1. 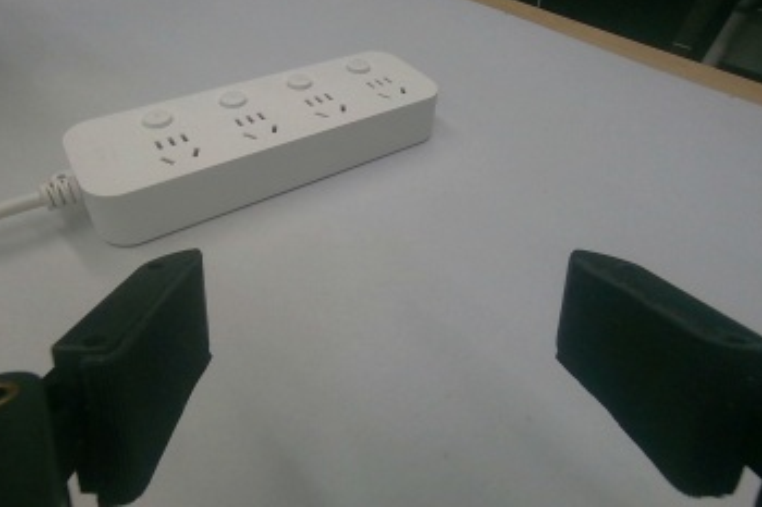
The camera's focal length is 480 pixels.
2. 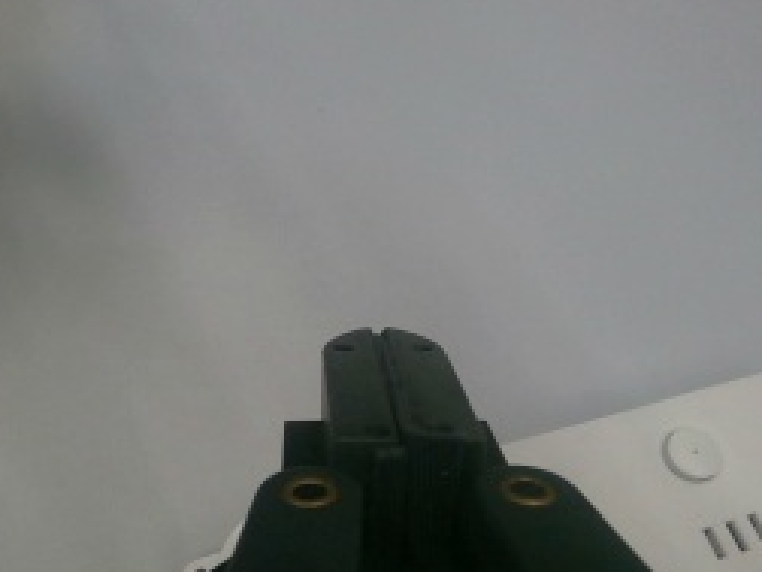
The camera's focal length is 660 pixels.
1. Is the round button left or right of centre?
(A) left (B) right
(B)
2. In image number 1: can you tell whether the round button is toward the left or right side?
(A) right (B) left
(B)
